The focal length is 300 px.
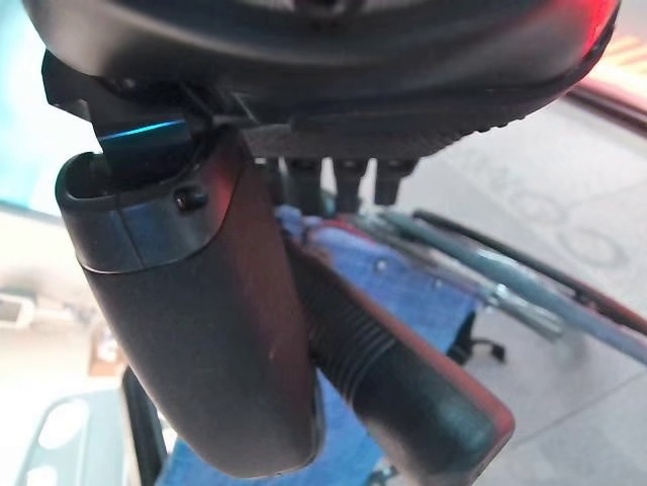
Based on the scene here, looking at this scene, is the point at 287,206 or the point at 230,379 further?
the point at 287,206

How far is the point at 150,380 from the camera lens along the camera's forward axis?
0.07m

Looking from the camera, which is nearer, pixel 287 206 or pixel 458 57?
pixel 458 57

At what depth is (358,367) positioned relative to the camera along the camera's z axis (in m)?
0.08

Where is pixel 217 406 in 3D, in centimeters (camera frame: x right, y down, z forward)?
(-2.4, 3.5, 6.9)

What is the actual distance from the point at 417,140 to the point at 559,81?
0.03 m

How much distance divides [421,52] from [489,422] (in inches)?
3.17

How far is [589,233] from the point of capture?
0.62 m

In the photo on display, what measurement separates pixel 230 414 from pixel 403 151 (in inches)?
3.02

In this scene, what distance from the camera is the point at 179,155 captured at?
0.06 metres

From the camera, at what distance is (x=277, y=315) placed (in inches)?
2.78

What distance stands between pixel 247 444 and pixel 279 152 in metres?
0.07

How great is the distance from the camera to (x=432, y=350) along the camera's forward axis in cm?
7.9

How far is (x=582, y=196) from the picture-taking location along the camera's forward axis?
64.9 centimetres

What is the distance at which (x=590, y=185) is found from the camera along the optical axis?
2.114 ft

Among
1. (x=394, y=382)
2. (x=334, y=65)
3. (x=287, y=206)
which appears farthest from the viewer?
(x=287, y=206)

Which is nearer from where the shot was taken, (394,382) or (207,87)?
(207,87)

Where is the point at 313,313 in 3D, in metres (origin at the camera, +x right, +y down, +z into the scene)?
(-0.003, 0.017, 0.088)

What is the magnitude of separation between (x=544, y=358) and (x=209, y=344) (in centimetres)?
77.3

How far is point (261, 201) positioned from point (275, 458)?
64mm

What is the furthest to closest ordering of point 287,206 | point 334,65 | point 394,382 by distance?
1. point 287,206
2. point 394,382
3. point 334,65

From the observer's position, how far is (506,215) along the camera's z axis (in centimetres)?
74.9

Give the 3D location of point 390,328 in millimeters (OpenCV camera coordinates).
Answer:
(18, 20, 82)
